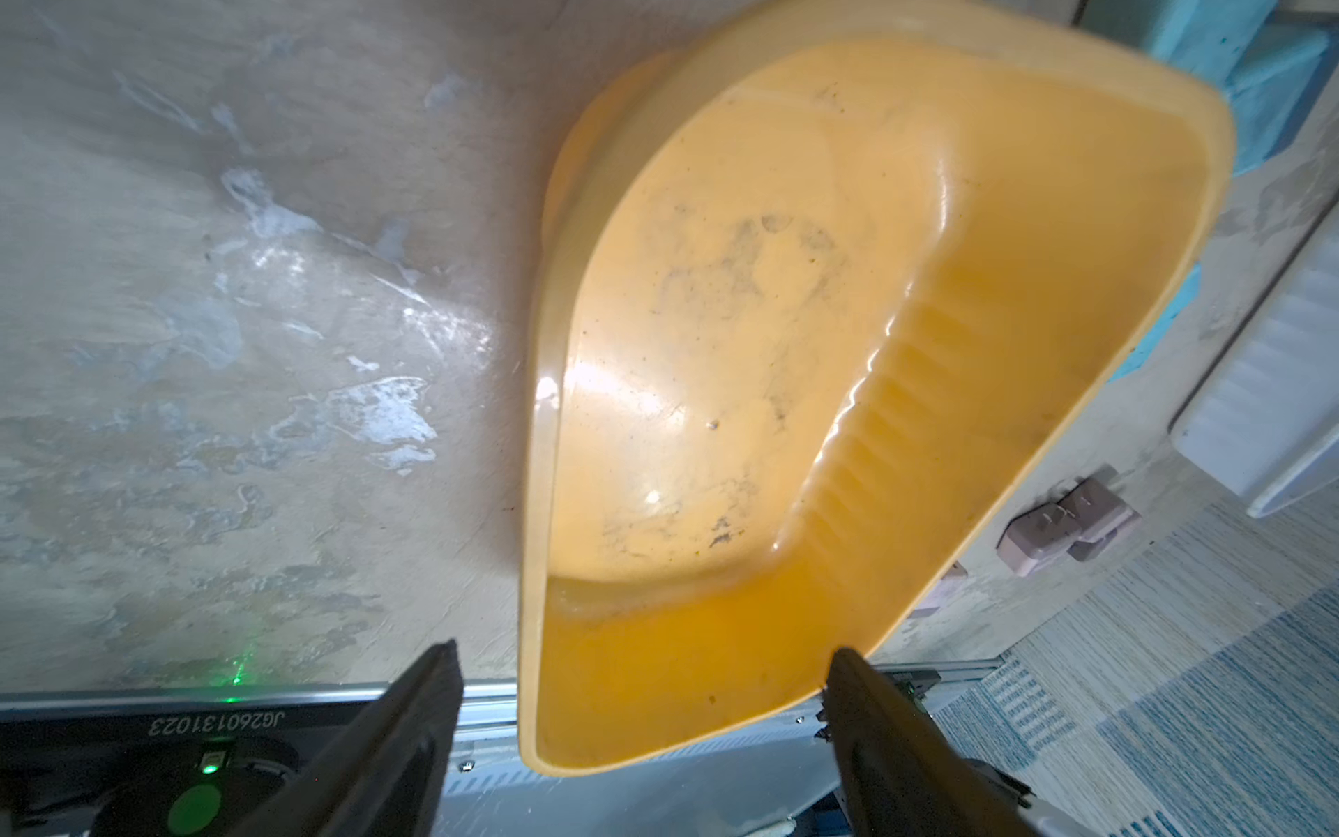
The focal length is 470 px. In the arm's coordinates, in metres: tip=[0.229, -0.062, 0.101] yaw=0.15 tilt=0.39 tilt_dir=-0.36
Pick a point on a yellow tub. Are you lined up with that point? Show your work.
Yellow tub: pixel (881, 210)
Spot straight below the gripper: (569, 412)
Gap right in the image: about 0.107 m
Gap up in the image: about 0.053 m
Image right, in the arm's axes = (cos(yaw), sin(yaw)) = (cos(0.15), sin(0.15)) = (0.989, 0.149)
Image up, in the arm's axes = (-sin(yaw), cos(yaw)) = (-0.149, 0.989)
Move = gap right * image right + gap up * image up = 0.107 * (0.989, 0.149) + 0.053 * (-0.149, 0.989) = (0.098, 0.068) m
Target = tip + move = (0.229, -0.062) + (0.098, 0.068) = (0.327, 0.006) m
Length of the move = sqrt(0.098^2 + 0.068^2) = 0.119 m
Lined up (within 0.02 m)? 0.119 >= 0.02, so no
